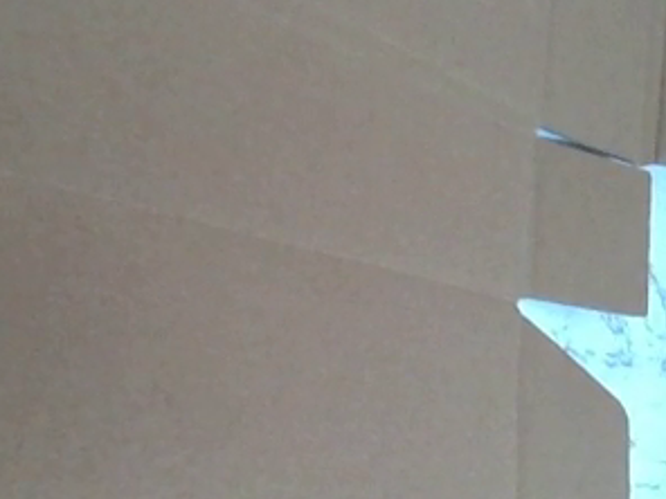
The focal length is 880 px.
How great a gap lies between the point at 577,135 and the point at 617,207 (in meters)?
0.031

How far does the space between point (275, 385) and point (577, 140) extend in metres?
0.140

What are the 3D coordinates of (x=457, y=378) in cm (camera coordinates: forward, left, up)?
(22.1, -3.0, -3.2)

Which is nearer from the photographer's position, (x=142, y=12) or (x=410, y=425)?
(x=142, y=12)

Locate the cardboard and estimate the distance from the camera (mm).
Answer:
(70, 228), 145 mm

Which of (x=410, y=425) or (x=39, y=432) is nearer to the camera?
(x=39, y=432)

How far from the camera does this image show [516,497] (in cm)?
23.6

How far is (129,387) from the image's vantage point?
151mm

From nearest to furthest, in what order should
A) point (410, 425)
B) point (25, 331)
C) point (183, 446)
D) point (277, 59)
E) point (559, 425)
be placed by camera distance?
point (25, 331)
point (183, 446)
point (277, 59)
point (410, 425)
point (559, 425)

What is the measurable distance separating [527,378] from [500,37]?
0.092 m

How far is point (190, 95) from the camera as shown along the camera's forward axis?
0.166 metres

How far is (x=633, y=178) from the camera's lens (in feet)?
0.975

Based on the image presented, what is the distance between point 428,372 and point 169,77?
9.5 cm

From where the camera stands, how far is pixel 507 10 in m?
0.249

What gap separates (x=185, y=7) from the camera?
0.168 m

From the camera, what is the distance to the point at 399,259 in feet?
0.681

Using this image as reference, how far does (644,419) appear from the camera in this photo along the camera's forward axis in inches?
11.49

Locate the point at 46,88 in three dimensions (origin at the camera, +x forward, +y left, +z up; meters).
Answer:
(0.144, 0.048, 0.027)
